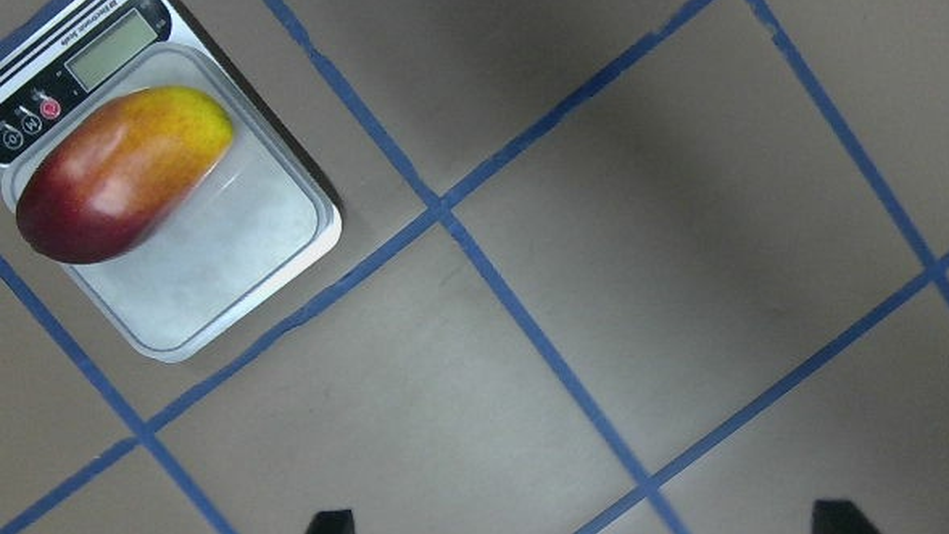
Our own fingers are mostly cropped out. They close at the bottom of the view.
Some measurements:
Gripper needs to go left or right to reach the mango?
Left
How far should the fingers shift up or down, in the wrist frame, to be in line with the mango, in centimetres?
Up by 6.6 cm
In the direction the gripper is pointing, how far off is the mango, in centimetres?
23.0 cm
